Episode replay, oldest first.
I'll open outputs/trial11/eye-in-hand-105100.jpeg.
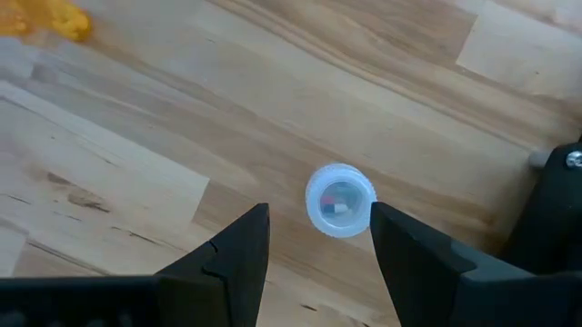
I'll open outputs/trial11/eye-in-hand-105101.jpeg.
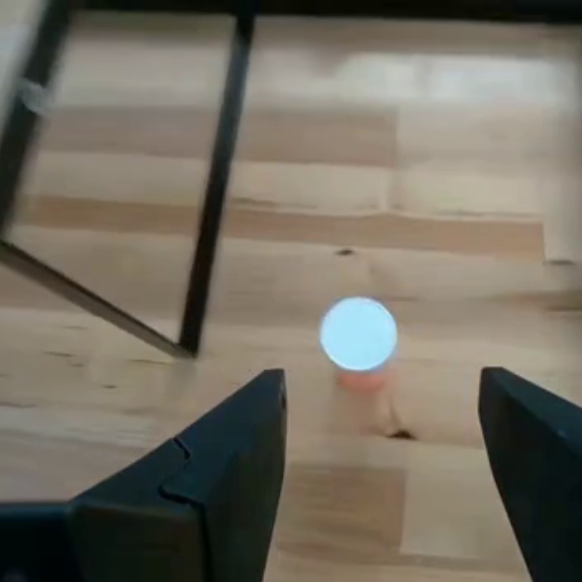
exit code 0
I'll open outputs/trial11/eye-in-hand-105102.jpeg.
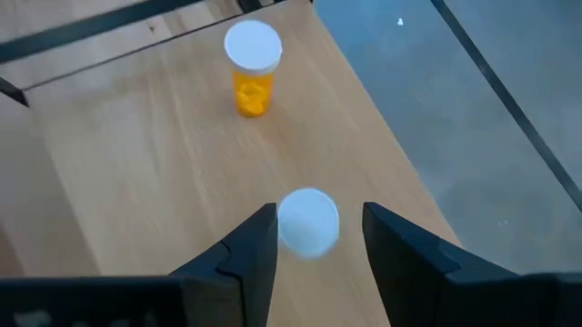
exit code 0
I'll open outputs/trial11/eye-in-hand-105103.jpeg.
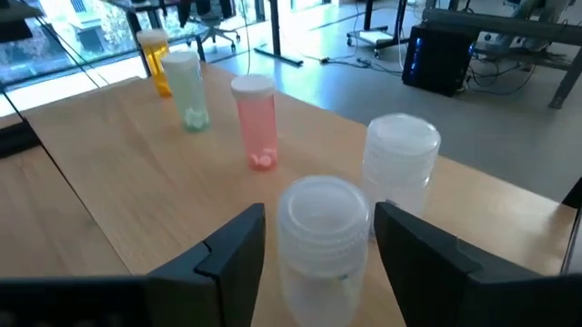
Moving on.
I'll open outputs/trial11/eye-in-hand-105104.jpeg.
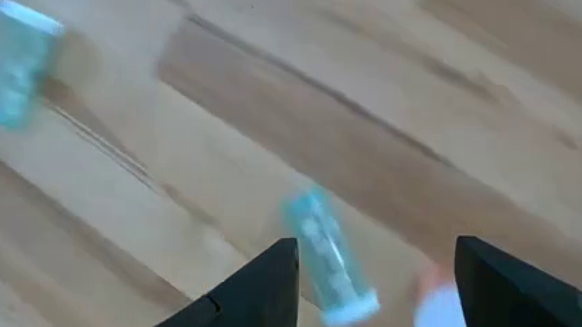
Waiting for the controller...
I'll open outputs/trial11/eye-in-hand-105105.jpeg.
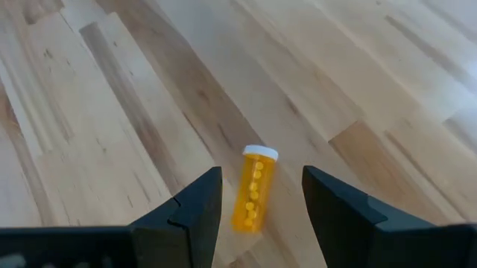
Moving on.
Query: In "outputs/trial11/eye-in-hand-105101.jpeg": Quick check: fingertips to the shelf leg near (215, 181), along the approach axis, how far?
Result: About 18.8 centimetres, forward only.
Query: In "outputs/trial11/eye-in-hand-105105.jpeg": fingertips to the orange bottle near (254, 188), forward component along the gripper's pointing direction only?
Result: 6.5 centimetres along the approach axis.
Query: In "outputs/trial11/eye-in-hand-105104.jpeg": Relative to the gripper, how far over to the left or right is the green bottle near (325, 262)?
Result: Something like 1.9 centimetres to the left.
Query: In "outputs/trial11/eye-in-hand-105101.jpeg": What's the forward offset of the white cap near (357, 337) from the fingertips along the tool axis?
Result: About 7.3 centimetres along the axis.
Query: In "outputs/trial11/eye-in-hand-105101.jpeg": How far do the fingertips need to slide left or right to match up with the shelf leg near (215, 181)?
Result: Should be 7.7 centimetres to the left.
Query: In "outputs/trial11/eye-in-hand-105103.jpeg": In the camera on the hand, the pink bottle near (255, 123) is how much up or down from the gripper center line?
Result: 1.5 centimetres up.
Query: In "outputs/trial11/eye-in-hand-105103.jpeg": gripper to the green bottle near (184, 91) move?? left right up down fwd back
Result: To get to the green bottle near (184, 91): 9.7 centimetres to the left, 2.9 centimetres up and 13.6 centimetres forward.
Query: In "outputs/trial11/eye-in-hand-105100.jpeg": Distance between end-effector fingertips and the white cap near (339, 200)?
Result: approx 7.5 centimetres
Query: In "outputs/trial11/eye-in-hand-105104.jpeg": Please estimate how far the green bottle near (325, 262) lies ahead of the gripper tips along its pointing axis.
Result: It's 9.6 centimetres.
